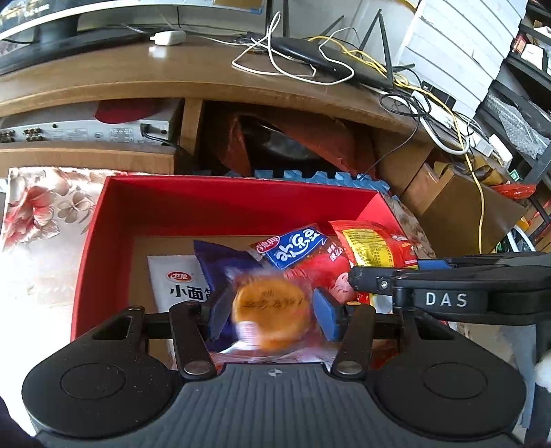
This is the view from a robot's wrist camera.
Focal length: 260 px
camera range to the surface at 74,264 - 191 millimetres.
the surface at 99,310 or the surface at 425,229 nearer camera - The surface at 99,310.
the surface at 79,143 depth (from camera) - 229 millimetres.
the surface at 471,129 depth from viewpoint - 462 millimetres.
the surface at 306,368 depth estimate - 61 millimetres.
the surface at 360,279 distance from viewpoint - 166 millimetres.
the surface at 306,368 / the surface at 425,229 distance - 484 millimetres.
distance the surface at 471,129 to the surface at 360,279 - 595 millimetres.
